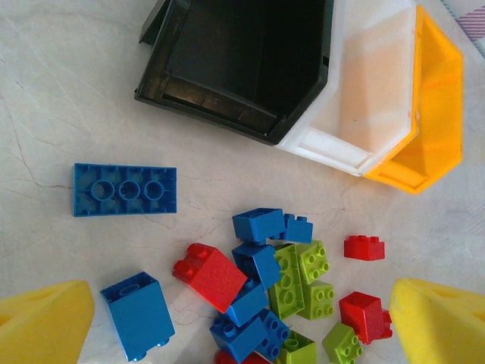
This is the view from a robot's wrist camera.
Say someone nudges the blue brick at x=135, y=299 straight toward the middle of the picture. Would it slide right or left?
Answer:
right
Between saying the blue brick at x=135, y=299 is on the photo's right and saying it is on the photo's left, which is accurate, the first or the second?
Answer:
the second
